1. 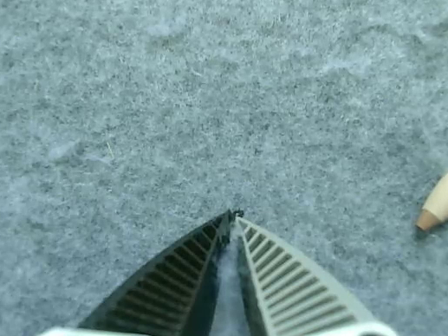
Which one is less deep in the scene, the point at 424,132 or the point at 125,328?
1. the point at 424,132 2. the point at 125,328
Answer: 2.
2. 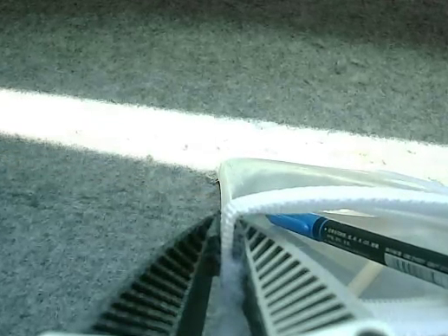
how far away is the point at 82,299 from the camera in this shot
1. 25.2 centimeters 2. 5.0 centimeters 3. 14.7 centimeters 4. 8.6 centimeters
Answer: 1.
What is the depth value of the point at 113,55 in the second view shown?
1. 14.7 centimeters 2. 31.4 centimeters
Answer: 2.
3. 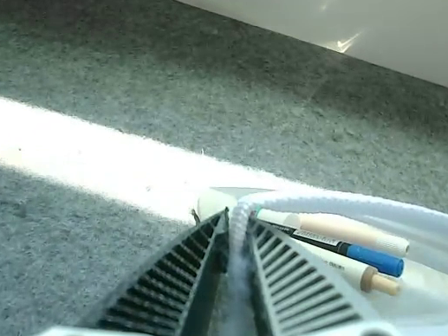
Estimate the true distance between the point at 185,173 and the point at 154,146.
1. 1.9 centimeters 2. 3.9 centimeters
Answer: 2.
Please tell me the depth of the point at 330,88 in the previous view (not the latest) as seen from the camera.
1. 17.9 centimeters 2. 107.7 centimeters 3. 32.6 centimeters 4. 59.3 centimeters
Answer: 3.
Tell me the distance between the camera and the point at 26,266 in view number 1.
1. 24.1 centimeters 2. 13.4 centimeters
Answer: 2.
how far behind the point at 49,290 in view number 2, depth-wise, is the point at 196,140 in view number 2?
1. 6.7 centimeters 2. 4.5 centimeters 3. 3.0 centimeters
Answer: 2.
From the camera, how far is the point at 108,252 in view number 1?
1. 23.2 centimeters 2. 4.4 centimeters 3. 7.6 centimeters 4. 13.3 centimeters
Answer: 4.
